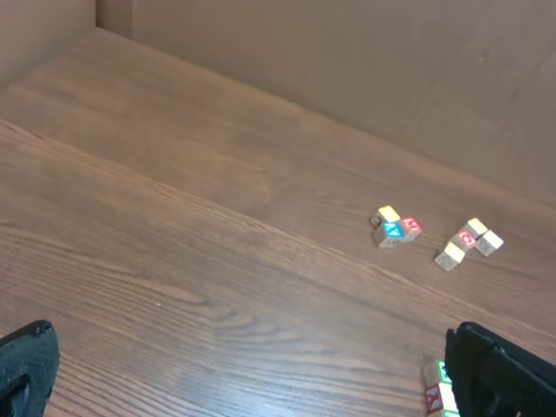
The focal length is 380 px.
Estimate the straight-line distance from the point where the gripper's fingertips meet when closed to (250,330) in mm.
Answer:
397

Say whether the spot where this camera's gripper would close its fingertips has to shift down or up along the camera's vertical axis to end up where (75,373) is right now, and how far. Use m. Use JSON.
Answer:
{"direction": "down", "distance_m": 0.140}

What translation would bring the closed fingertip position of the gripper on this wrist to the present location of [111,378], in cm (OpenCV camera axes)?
(-16.9, 14.7, 29.1)

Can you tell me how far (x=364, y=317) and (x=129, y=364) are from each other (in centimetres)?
31.8

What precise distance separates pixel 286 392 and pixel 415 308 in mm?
249

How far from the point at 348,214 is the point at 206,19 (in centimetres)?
51.6

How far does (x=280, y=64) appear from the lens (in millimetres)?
821

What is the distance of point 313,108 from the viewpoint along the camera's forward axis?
871mm

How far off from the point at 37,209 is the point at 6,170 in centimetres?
8.6

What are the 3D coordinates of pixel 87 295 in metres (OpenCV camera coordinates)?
(-0.228, 0.104, 0.432)

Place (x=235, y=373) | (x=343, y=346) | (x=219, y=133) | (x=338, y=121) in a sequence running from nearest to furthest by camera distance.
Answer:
(x=235, y=373) < (x=343, y=346) < (x=219, y=133) < (x=338, y=121)

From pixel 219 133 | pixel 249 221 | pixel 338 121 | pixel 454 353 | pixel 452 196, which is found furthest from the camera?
pixel 338 121

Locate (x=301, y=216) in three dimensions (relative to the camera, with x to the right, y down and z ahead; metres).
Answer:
(0.038, 0.012, 0.632)

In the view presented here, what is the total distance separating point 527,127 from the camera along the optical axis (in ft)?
2.624

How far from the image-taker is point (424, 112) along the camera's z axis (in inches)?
32.36

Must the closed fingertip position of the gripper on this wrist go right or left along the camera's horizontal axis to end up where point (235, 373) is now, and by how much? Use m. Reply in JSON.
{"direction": "left", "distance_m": 0.041}

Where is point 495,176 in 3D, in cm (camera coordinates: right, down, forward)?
(49.1, -7.2, 88.9)

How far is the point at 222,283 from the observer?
0.503m

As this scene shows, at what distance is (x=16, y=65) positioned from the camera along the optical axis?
0.640 m

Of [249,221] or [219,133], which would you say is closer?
[249,221]

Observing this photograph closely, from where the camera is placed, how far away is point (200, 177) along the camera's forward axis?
0.615m

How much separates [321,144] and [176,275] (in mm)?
430

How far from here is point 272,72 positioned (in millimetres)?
836

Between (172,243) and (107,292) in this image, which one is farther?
(172,243)

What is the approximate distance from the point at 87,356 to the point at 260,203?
334 millimetres

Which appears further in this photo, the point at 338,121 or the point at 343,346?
the point at 338,121

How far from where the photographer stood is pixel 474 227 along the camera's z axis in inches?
27.87
